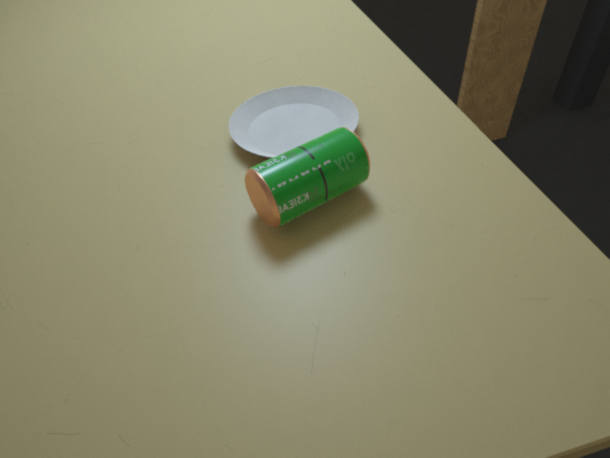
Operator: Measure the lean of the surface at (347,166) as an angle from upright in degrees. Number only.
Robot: 28
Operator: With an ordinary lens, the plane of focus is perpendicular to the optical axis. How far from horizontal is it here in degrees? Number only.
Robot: 44
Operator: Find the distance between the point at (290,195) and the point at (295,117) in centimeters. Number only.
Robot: 21
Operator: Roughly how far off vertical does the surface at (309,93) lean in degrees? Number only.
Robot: 56
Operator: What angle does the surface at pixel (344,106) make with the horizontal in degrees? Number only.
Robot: 34
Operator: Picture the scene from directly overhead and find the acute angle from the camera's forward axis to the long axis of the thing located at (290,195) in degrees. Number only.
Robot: 60
